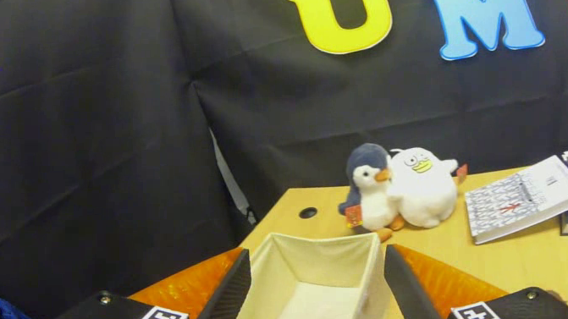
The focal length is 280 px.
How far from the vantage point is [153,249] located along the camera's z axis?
0.867m

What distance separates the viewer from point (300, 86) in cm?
91.8

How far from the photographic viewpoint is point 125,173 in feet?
2.661

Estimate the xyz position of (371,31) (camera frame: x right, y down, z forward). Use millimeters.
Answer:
(261, -451, 740)

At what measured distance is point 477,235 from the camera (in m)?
0.423

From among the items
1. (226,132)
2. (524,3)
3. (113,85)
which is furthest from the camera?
(226,132)

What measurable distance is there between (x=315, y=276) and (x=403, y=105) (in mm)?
634

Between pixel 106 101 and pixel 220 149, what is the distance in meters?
0.573

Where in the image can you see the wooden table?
[554,267]

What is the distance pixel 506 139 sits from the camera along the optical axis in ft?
2.201

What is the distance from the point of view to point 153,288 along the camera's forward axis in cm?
9.9

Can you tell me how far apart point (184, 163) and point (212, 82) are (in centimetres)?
38.3

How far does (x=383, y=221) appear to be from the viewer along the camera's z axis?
0.566 metres

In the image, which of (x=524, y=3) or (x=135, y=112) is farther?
(x=135, y=112)

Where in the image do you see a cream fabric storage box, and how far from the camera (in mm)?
(309, 314), 446 mm

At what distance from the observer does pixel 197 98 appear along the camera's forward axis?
110.0 cm

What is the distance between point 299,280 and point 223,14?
1.011m

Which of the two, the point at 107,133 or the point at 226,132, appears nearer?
the point at 107,133

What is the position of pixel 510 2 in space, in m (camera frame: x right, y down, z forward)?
(0.654, -0.525, 0.476)
